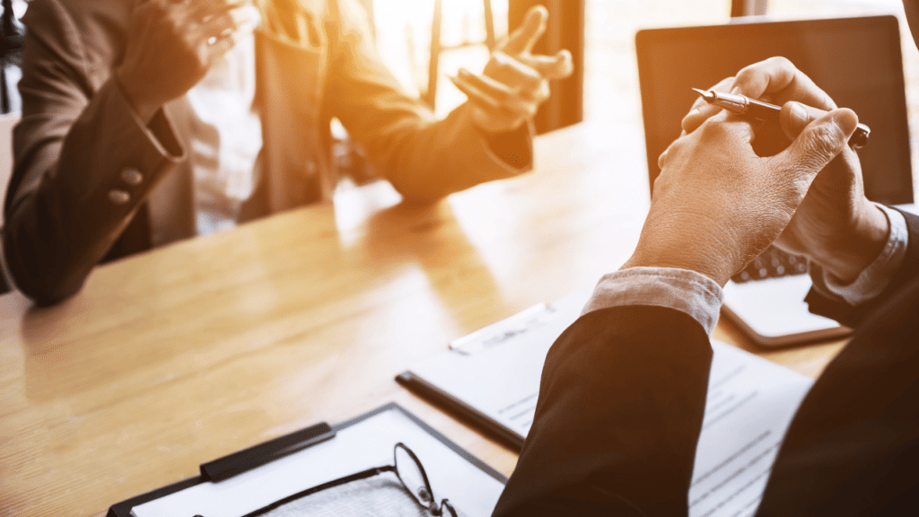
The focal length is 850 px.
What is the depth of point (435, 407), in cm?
72.3
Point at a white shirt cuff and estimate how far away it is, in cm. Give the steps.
Pixel: (660, 292)
Opposite edges: (597, 286), (723, 297)
Apparent size = √((723 - 597)² + (297 - 286)²) = 126 px
Real size ≈ 7.7 cm
Depth = focal length · real size / apparent size = 850 · 7.7 / 126 = 51.9 cm
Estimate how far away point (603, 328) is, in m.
0.522
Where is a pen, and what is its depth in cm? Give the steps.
Pixel: (766, 112)
Opposite edges: (693, 88), (866, 138)
Apparent size = √((866 - 693)² + (138 - 88)²) = 180 px
Real size ≈ 12.2 cm
Depth = focal length · real size / apparent size = 850 · 12.2 / 180 = 57.6 cm
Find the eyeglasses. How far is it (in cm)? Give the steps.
Pixel: (403, 473)
Opposite edges: (244, 515), (428, 482)
Apparent size = √((428 - 244)² + (515 - 482)²) = 187 px
Real size ≈ 13.5 cm
Depth = focal length · real size / apparent size = 850 · 13.5 / 187 = 61.4 cm
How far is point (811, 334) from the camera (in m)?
0.804
